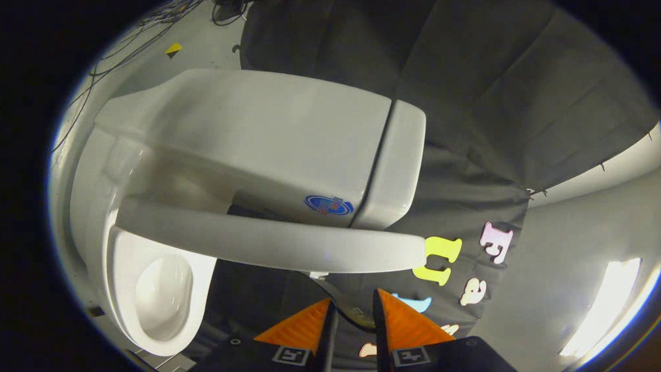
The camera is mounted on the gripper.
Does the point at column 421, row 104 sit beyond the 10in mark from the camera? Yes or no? yes
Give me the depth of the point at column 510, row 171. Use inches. 38.4
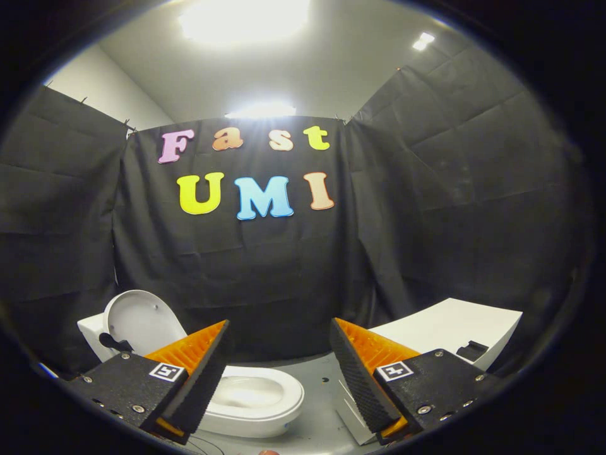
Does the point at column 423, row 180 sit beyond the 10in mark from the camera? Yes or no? yes
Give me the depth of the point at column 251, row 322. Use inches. 42.9
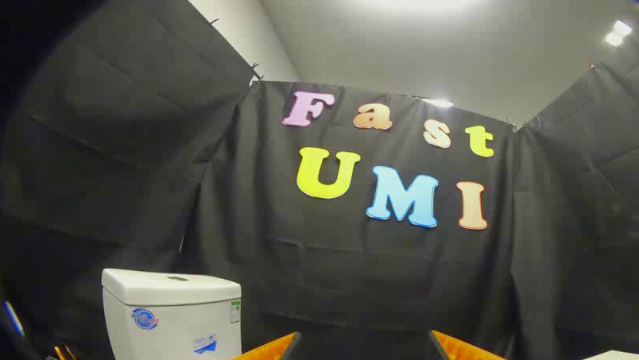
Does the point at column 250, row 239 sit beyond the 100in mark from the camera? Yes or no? no
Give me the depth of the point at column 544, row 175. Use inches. 37.5
